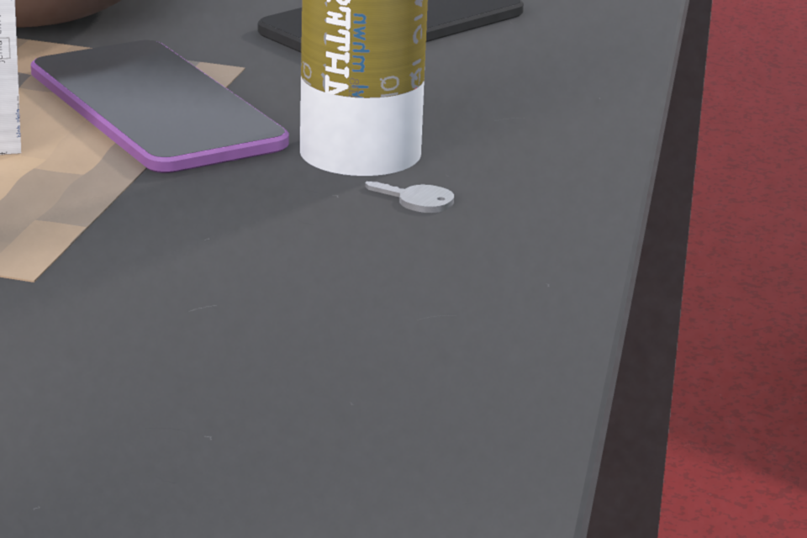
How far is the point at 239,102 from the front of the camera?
1102 mm

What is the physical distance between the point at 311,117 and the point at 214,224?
3.46 inches

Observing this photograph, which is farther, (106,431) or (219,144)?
(219,144)

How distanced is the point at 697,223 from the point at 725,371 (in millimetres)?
446

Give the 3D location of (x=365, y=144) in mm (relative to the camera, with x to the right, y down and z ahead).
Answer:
(-18, -60, 1037)

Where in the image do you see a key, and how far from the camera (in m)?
(418,196), 1.016 m

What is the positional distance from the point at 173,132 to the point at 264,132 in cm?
4.4

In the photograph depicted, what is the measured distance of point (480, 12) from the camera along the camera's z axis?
1246 millimetres

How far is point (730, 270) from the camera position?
2928 mm

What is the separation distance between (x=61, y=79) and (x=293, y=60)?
0.135 m

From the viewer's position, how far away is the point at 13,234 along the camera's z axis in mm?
968

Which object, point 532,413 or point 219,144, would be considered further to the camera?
point 219,144

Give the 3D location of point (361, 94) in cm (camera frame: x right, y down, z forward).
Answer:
(-2.0, -8.3, 102.6)

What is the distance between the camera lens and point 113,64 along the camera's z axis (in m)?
1.145

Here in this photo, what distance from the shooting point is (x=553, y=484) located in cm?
79.1

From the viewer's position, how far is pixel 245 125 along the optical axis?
107.3 centimetres

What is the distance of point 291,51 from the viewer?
1.199 meters

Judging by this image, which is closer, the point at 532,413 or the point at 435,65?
the point at 532,413
